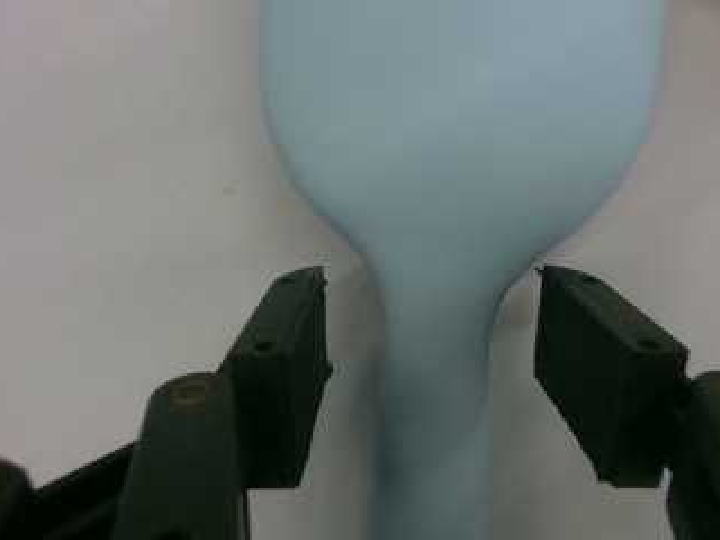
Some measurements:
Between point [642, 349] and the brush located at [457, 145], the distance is 4.1 centimetres.
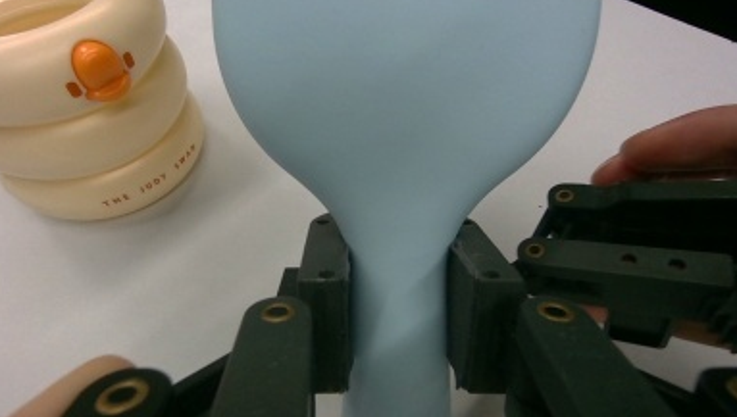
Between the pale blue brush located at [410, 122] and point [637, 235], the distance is 11.4 centimetres.
